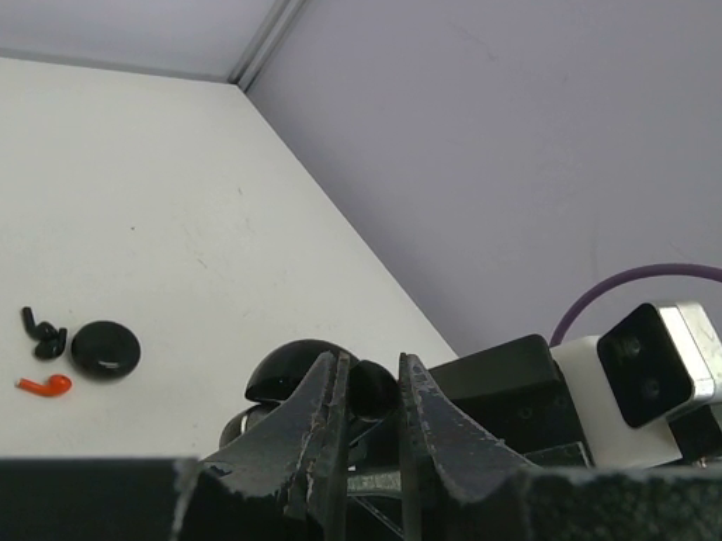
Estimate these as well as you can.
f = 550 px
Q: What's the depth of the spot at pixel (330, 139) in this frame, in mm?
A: 848
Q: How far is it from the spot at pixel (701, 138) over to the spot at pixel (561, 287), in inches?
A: 9.2
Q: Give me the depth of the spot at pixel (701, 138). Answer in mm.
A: 616
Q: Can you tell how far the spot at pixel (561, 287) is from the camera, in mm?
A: 721
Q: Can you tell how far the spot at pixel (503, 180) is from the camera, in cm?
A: 73.4
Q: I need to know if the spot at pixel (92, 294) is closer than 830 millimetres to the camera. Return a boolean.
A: True
